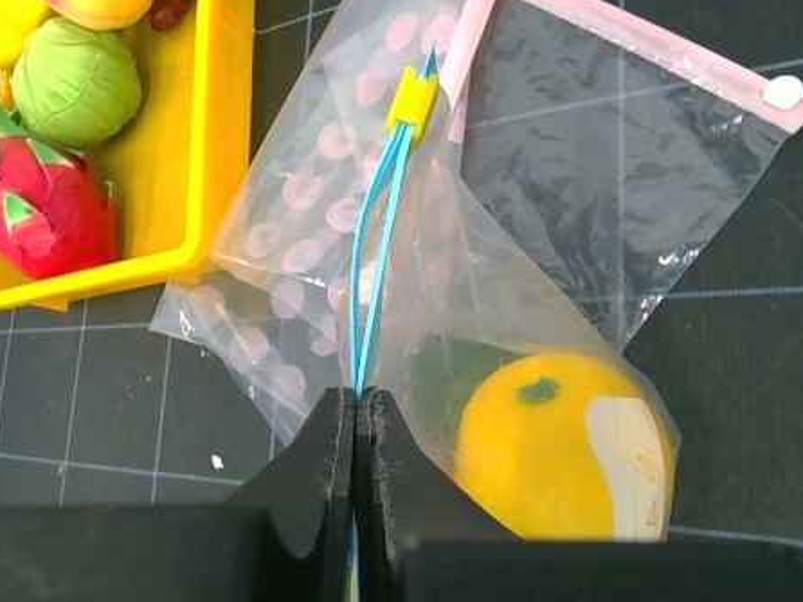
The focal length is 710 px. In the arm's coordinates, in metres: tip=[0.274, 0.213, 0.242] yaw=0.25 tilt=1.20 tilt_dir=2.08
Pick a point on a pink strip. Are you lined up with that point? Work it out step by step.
Pink strip: pixel (733, 83)
Where the gripper would land if lowered straight down: (537, 447)
Gap right in the picture ≈ 0.066 m
Gap up in the picture ≈ 0.175 m
Picture right, in the arm's axes = (cos(yaw), sin(yaw)) = (cos(0.25), sin(0.25)) = (0.969, 0.247)
Picture up, in the arm's axes = (-sin(yaw), cos(yaw)) = (-0.247, 0.969)
Move = gap right × picture right + gap up × picture up = 0.066 × (0.969, 0.247) + 0.175 × (-0.247, 0.969) = (0.021, 0.186) m
New position = tip + move = (0.274, 0.213) + (0.021, 0.186) = (0.295, 0.399) m
Length of the move = √(0.021² + 0.186²) = 0.187 m
Lined up (within 0.02 m)? 0.187 ≥ 0.02, so no
